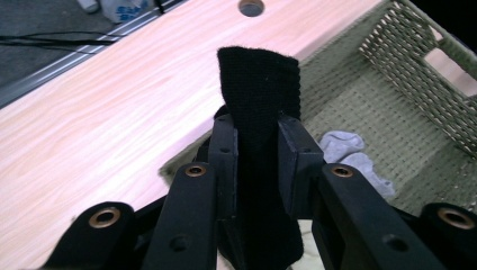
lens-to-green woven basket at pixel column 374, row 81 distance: 16.4 inches
